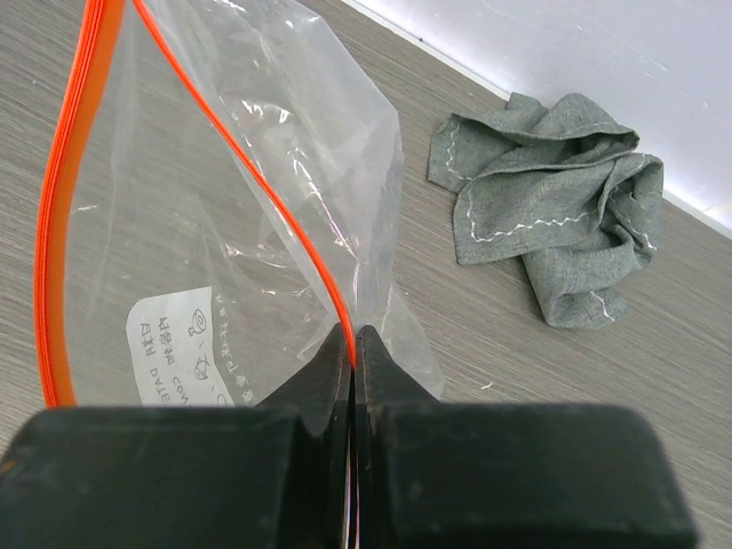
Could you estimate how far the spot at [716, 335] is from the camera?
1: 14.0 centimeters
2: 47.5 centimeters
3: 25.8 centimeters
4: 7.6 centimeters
2
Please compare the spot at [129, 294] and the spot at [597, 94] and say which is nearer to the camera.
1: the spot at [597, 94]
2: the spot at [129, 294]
2
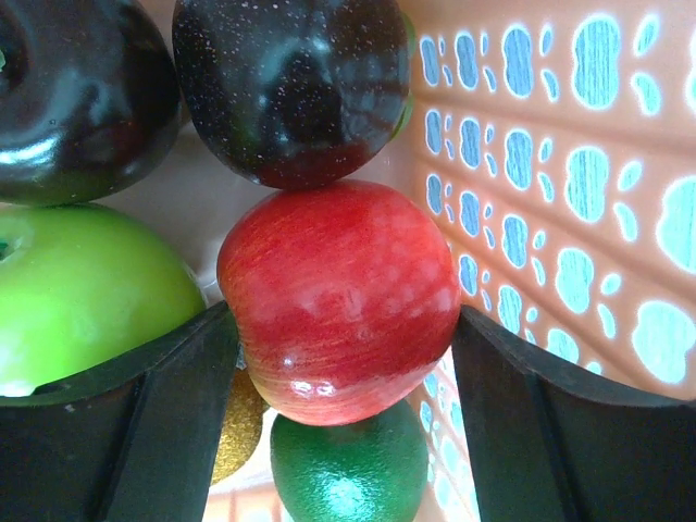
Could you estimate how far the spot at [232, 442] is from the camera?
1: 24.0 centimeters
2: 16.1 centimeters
2
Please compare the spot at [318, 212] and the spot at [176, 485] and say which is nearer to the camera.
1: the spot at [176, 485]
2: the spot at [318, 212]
1
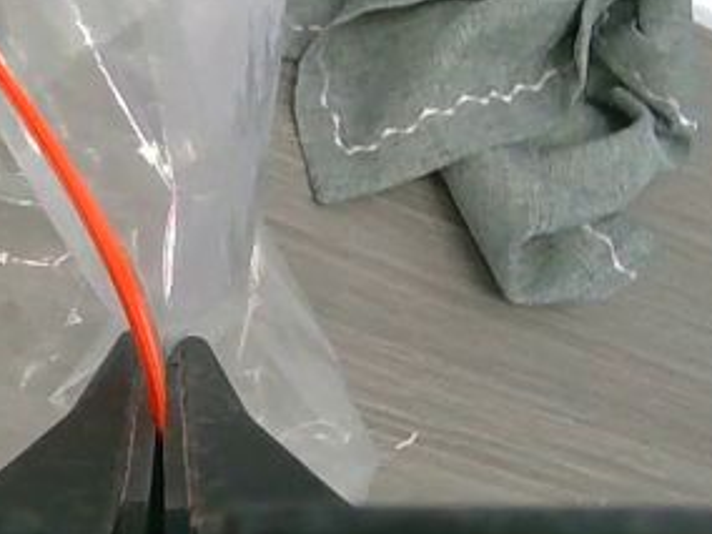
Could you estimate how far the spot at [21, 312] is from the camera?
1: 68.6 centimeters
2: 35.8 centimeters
2
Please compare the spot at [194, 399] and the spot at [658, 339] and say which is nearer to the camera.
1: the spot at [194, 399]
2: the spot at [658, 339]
1
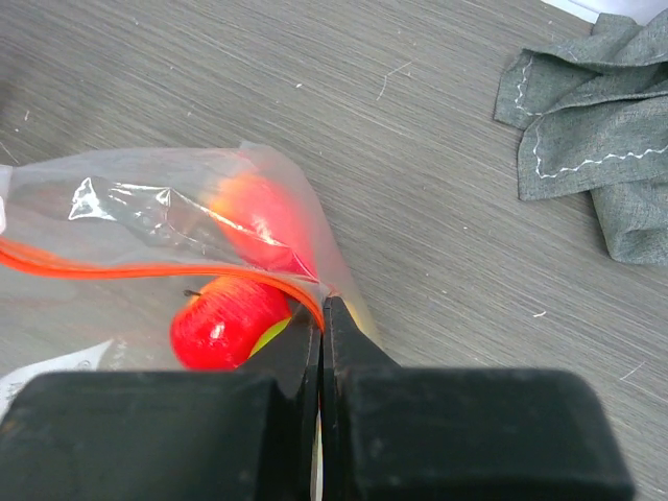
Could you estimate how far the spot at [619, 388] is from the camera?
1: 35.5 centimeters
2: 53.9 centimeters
1
